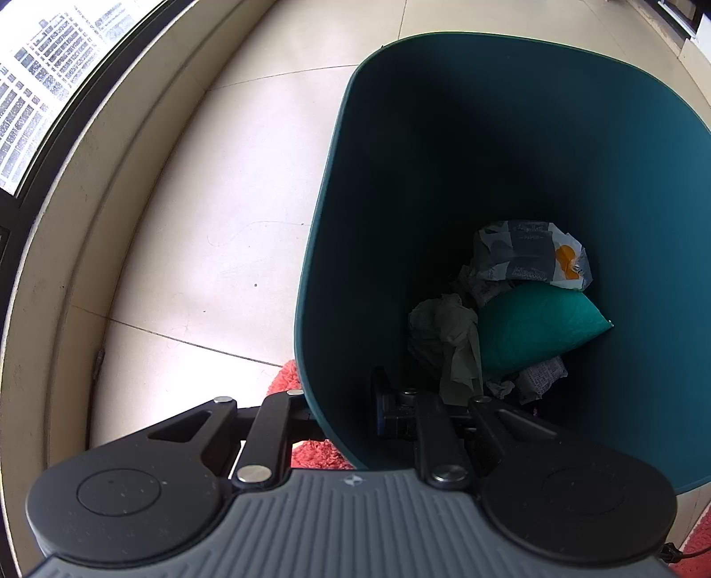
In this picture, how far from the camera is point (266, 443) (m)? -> 0.071
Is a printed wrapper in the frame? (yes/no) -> yes
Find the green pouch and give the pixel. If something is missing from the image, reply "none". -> (533, 329)
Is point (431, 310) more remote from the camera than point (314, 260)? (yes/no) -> yes
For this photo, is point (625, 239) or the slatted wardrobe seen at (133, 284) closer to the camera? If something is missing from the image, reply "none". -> none
